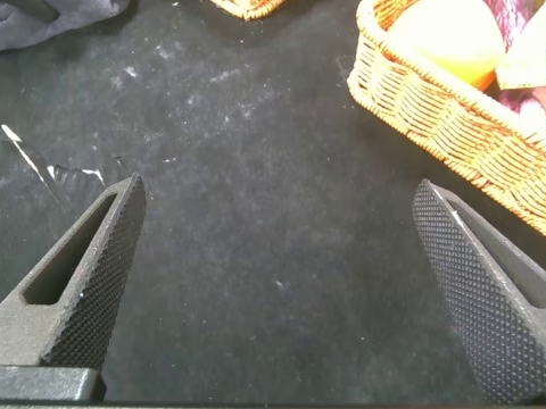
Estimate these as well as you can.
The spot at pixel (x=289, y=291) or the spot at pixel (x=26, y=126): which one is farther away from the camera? the spot at pixel (x=26, y=126)
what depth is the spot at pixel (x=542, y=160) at about 20.6cm
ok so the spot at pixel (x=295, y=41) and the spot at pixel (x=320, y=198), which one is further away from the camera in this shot the spot at pixel (x=295, y=41)
